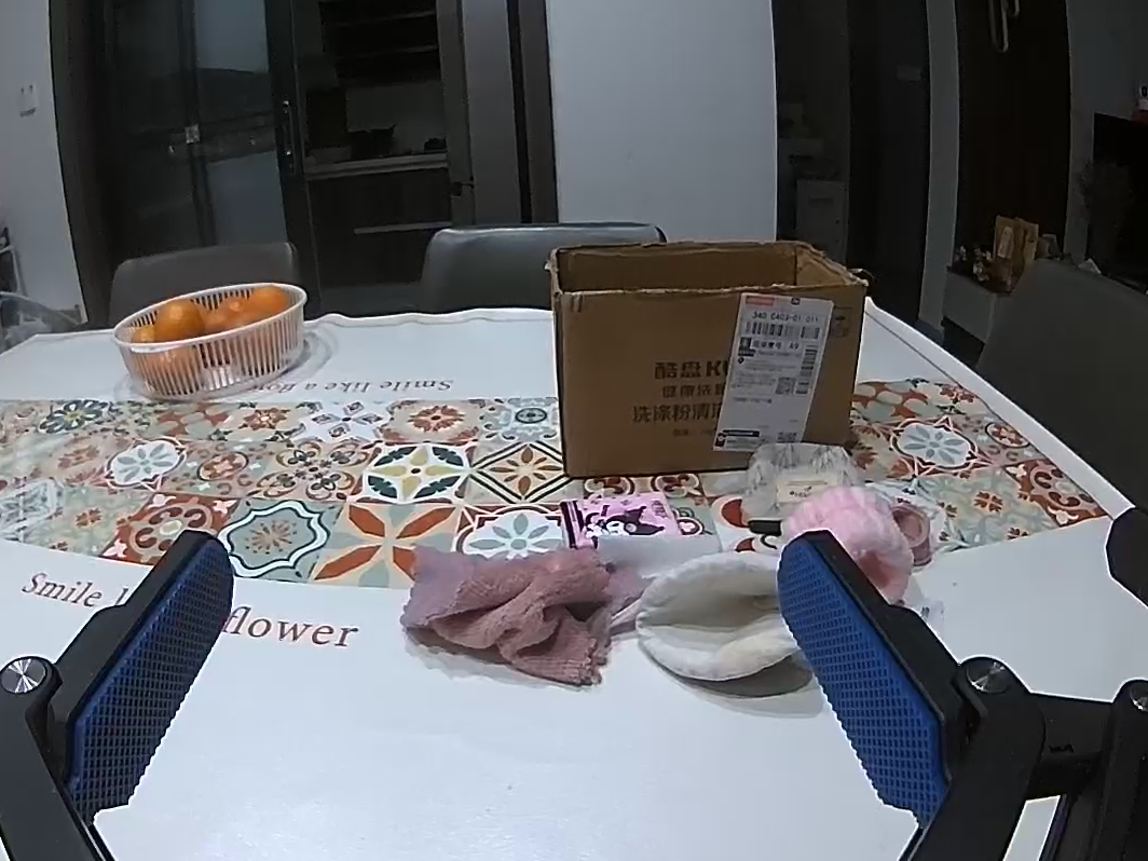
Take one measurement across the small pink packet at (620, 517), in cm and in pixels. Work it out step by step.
Actual span: about 7.0 cm
Edge pixels: (565, 525), (672, 510)
Span in pixels = sqrt((672 - 565)^2 + (525 - 510)^2) = 108 px
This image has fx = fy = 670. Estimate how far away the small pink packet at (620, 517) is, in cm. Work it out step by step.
Distance from the camera = focal length * actual span / span in pixels = 670 * 7.0 / 108 = 43.4 cm
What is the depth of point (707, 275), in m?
0.583
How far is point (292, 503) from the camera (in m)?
0.496
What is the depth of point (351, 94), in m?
3.729
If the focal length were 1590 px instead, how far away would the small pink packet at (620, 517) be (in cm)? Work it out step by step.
Distance from the camera = focal length * actual span / span in pixels = 1590 * 7.0 / 108 = 103.1 cm
